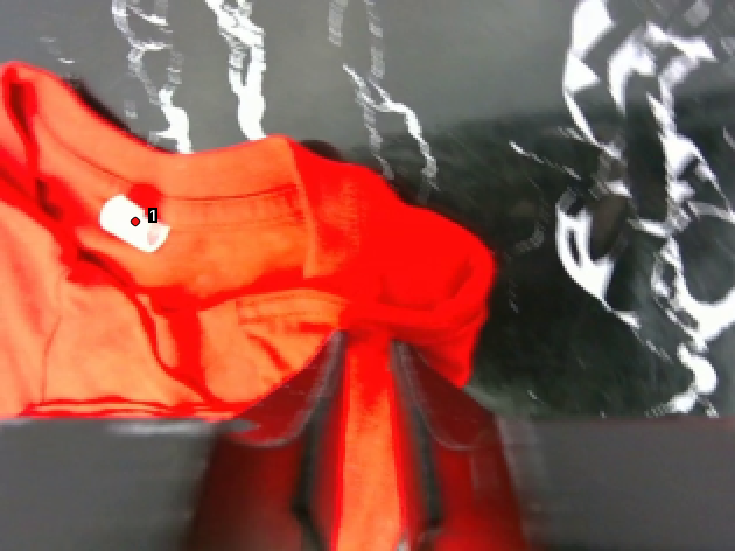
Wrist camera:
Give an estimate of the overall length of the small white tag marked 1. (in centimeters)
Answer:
Approximately 2.7 centimetres.
